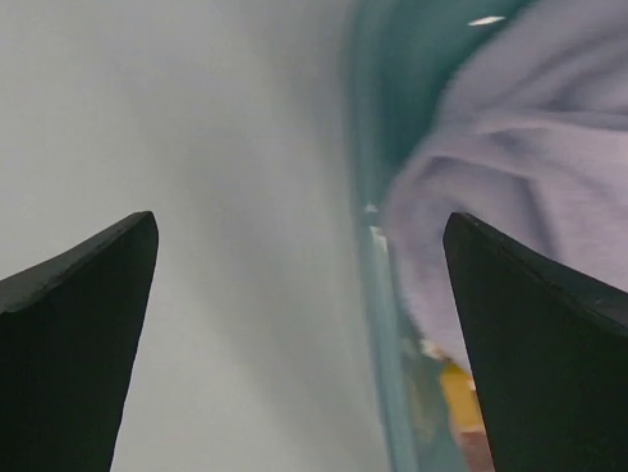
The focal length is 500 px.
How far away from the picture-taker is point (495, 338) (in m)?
0.11

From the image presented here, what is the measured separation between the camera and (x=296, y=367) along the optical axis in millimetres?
335

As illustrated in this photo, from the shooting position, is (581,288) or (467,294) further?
(467,294)

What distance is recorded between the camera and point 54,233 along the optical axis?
36.3 cm

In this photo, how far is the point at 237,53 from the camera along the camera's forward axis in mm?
315

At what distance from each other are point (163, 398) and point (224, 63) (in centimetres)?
23.8

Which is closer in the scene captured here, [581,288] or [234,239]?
[581,288]

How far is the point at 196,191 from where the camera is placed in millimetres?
333

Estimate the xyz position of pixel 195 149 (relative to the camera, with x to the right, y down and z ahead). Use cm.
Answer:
(-7.9, -5.8, 33.0)

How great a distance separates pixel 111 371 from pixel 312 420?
247 mm

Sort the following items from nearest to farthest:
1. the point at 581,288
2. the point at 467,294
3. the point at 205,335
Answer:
the point at 581,288
the point at 467,294
the point at 205,335

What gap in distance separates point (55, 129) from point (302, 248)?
200 mm

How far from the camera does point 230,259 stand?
33.5 centimetres

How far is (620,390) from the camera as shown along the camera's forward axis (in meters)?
0.07

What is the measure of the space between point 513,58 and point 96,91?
26.9cm

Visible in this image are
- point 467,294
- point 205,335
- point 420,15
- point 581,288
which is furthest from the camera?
point 205,335

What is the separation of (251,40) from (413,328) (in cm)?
20.6

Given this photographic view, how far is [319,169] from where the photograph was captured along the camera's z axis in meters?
0.31

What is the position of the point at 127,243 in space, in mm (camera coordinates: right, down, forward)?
(-45, 2, 120)

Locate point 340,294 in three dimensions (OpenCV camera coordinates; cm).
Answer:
(1.7, 3.7, 32.2)

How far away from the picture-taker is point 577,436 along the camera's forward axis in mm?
82

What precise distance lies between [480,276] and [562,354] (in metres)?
0.04

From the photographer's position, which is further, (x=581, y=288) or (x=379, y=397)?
(x=379, y=397)
